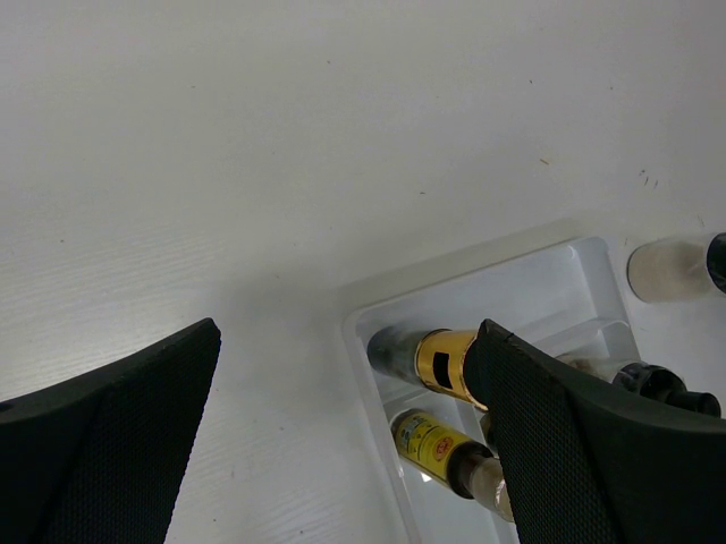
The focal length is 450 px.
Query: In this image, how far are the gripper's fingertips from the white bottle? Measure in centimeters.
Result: 43.0
